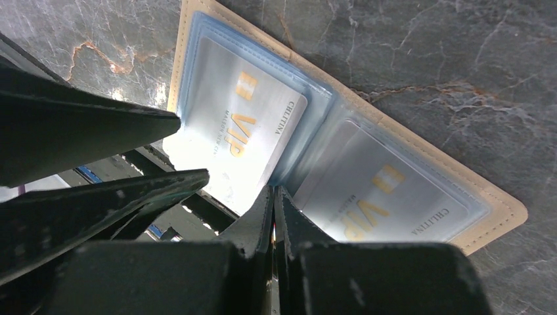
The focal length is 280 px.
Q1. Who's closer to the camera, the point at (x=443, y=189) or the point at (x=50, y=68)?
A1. The point at (x=443, y=189).

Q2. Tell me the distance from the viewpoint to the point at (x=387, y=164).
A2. 4.3 inches.

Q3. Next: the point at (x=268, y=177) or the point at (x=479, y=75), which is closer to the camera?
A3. The point at (x=479, y=75).

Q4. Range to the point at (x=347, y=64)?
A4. 4.2 inches.

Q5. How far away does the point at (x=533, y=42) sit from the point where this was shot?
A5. 3.0 inches.

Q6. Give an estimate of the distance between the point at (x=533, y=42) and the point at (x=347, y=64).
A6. 2.1 inches.

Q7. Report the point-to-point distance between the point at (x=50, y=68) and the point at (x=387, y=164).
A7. 11.0 inches.

